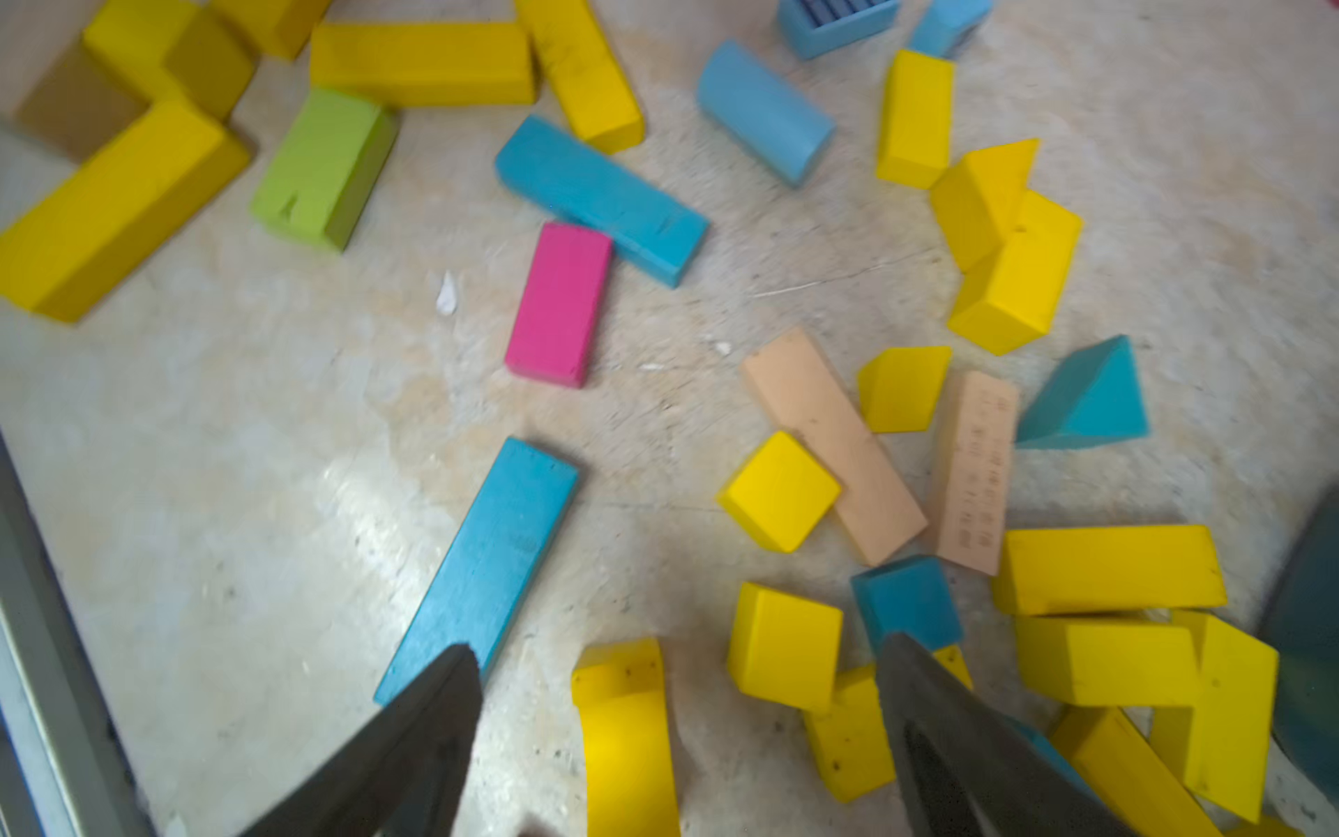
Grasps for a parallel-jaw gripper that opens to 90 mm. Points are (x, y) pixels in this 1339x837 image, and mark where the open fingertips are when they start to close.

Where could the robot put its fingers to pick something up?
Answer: [[715, 446], [816, 546]]

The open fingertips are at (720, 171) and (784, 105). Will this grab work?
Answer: Yes

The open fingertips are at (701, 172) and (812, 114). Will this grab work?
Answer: Yes

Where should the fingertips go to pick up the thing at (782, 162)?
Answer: [[669, 125], [840, 147]]

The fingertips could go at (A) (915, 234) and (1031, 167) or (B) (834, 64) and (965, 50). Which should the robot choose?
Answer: A

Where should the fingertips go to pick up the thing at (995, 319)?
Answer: [[969, 148], [1064, 313]]

